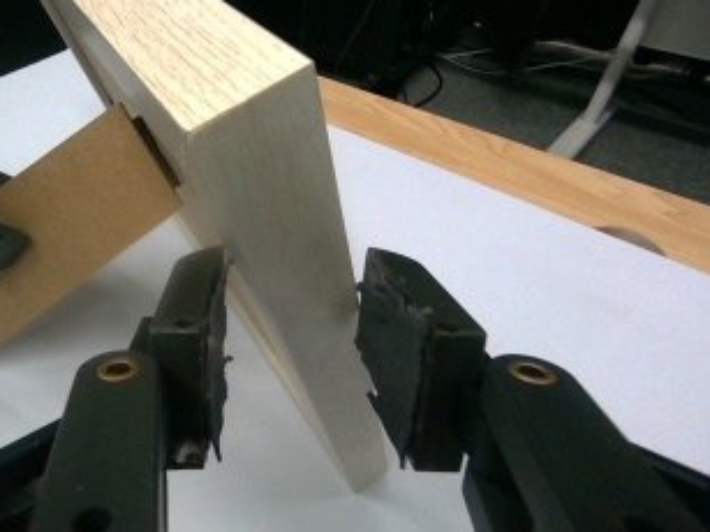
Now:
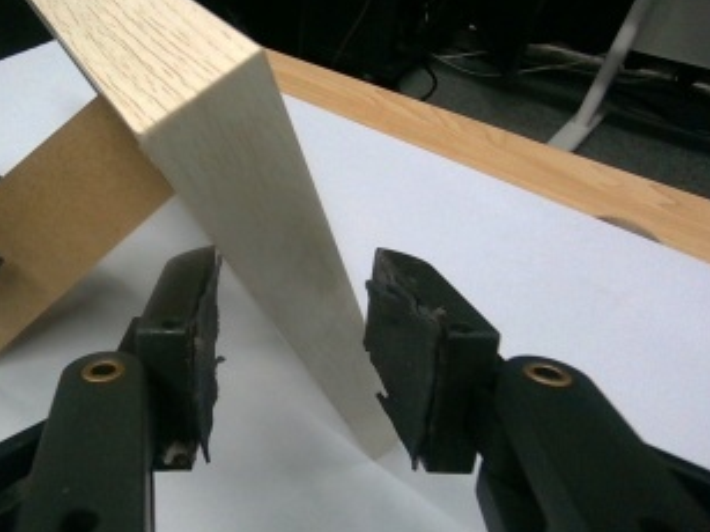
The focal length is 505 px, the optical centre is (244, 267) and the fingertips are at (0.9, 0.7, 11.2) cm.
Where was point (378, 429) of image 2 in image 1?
[363, 460]
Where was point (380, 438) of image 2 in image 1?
[364, 471]
